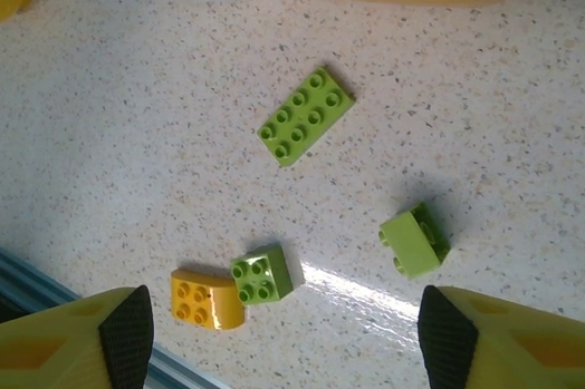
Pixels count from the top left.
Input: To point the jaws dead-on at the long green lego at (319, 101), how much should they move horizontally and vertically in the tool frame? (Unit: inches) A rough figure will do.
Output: Right by 1 in, then down by 1 in.
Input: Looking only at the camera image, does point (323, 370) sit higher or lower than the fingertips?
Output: Lower.
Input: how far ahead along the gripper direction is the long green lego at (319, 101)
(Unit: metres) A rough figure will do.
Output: Around 0.19 m.
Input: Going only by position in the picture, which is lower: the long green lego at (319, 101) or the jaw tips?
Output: The jaw tips.
